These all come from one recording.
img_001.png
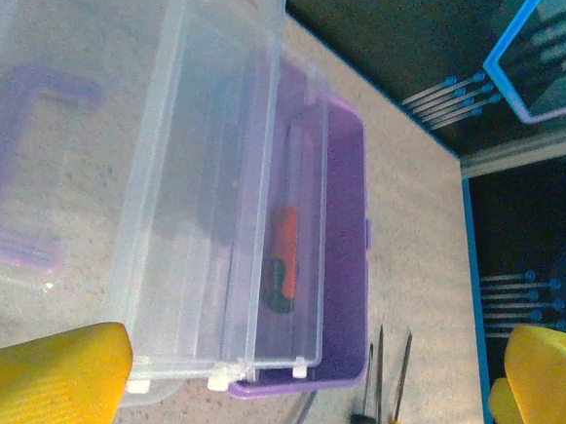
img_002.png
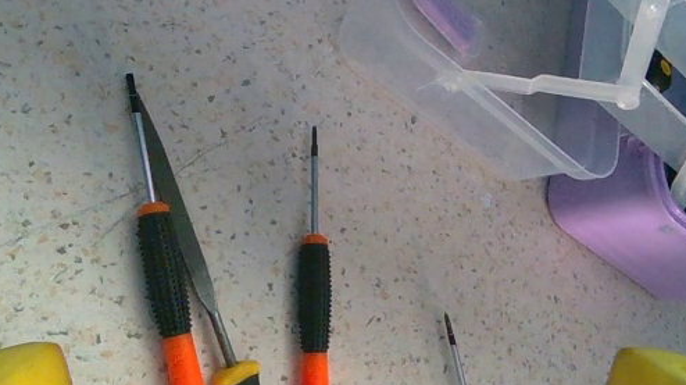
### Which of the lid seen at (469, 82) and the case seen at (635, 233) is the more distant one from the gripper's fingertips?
The case.

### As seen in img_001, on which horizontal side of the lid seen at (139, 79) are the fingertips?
Right.

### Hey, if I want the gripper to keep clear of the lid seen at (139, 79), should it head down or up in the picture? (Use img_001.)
Down.

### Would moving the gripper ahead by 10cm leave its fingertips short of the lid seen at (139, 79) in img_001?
Yes.

